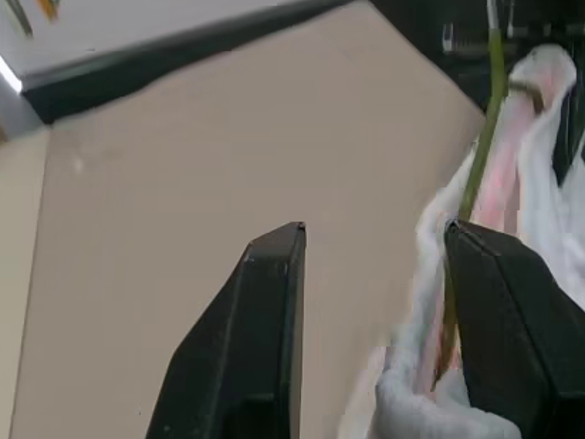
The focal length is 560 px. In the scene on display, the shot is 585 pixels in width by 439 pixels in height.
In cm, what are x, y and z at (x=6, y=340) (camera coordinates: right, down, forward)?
(-21.4, 9.0, 42.9)

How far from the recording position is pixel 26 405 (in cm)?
37.9

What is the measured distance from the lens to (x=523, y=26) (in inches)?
11.45

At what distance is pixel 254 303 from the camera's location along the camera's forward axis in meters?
0.07

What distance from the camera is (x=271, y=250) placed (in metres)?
0.08

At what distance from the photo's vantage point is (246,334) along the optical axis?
0.224 ft

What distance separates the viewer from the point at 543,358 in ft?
0.20

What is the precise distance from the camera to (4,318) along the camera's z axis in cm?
44.7

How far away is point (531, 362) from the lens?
0.06 metres

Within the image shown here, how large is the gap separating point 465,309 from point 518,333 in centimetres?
1.6

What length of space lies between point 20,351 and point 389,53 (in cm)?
41.0

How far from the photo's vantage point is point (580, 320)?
67mm

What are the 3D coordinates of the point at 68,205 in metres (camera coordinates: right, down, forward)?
(-0.209, -0.014, 0.536)

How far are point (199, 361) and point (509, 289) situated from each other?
0.130ft

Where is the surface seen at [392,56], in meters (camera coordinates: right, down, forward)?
(0.096, -0.159, 0.536)

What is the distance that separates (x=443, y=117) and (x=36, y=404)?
361 millimetres
